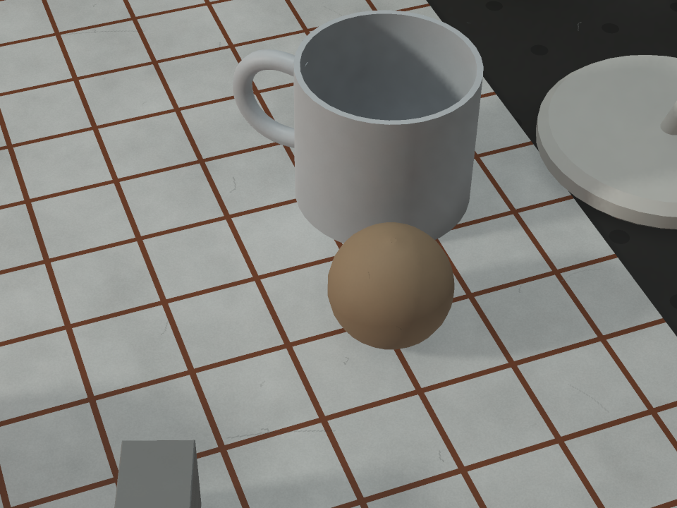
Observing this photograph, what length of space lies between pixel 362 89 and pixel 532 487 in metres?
0.237

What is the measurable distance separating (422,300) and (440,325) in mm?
25

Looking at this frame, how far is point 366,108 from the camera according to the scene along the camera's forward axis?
0.712 metres

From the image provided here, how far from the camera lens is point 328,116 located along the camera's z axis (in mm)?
620

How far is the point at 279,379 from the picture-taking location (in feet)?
1.989

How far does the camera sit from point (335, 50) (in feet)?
2.222

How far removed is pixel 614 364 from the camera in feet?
2.018

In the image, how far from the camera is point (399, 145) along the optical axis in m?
0.619

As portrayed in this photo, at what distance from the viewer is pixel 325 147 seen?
634mm

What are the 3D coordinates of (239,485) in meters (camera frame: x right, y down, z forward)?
(-0.041, 0.096, 0.565)

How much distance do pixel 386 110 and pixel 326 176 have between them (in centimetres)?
8.4

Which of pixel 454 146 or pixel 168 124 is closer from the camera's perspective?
pixel 454 146

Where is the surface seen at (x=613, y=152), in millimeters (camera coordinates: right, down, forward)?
(140, -52, 693)

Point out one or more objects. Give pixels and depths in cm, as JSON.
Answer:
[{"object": "ball", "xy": [391, 286], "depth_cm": 58.0}]

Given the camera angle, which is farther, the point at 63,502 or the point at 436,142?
the point at 436,142

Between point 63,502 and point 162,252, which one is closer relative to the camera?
point 63,502

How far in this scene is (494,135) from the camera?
28.71 inches

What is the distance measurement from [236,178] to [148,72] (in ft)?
0.343
